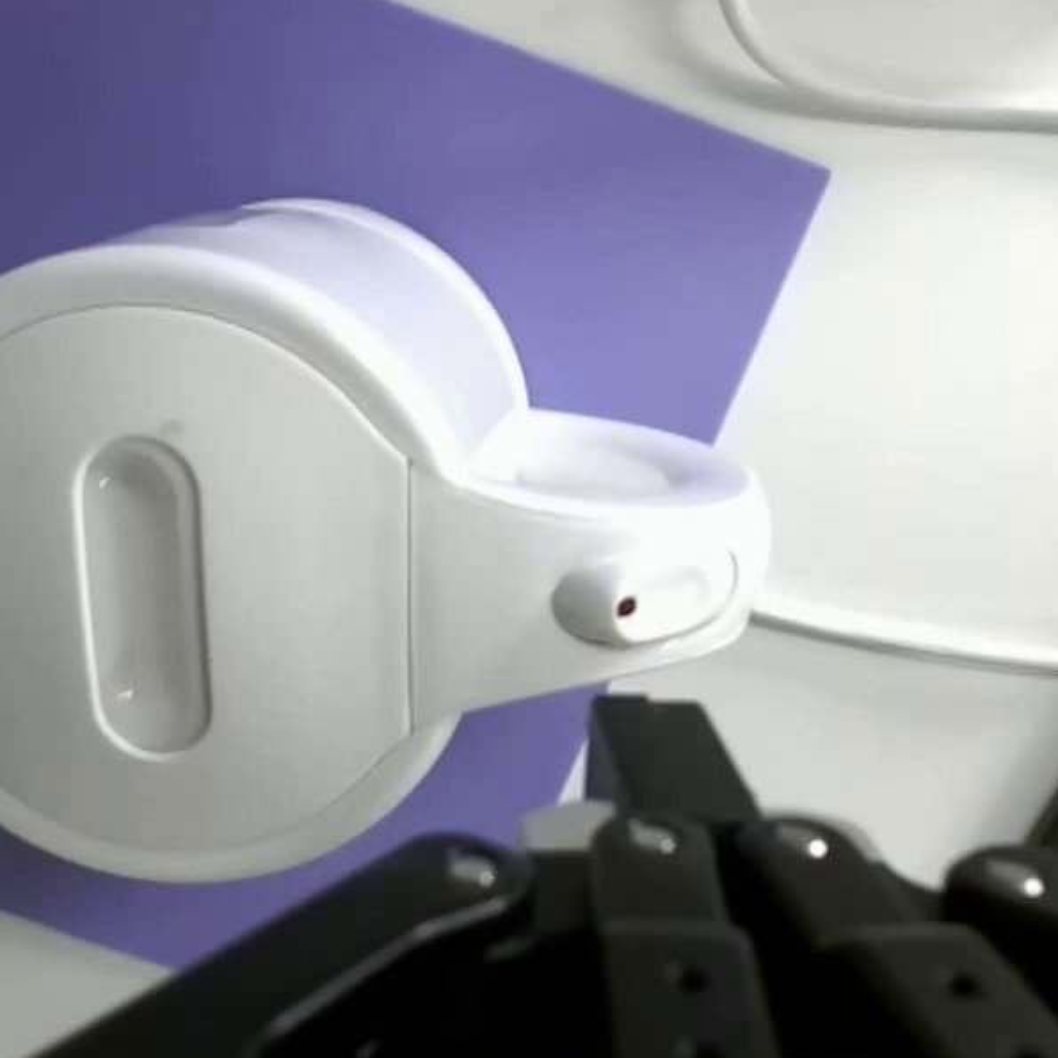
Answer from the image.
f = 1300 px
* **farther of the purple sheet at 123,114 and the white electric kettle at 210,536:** purple sheet
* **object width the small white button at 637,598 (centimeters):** 1.7
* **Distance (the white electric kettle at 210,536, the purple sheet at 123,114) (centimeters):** 20.8
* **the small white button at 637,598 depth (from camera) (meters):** 0.241
